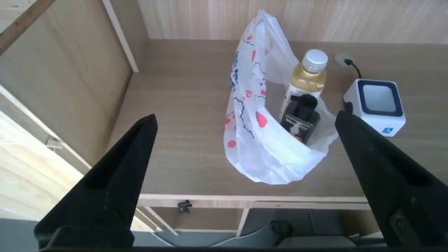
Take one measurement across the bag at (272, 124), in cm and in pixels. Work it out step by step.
Physical span ~ 28.3 cm
Edges: (233, 59), (304, 176)
Apparent span = sqrt((304 - 233)**2 + (176 - 59)**2) = 137 px
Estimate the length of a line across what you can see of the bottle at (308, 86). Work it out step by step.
Physical span ~ 5.8 cm
Edges: (290, 80), (321, 91)
Apparent span = sqrt((321 - 290)**2 + (91 - 80)**2) = 33 px
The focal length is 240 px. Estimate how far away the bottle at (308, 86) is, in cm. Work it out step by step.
Distance = focal length * physical span / apparent span = 240 * 5.8 / 33 = 42.2 cm
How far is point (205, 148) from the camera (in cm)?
50.5
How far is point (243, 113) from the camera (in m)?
0.47
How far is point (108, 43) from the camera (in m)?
0.52
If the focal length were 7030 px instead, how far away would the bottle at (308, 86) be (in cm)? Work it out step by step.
Distance = focal length * physical span / apparent span = 7030 * 5.8 / 33 = 1235.6 cm
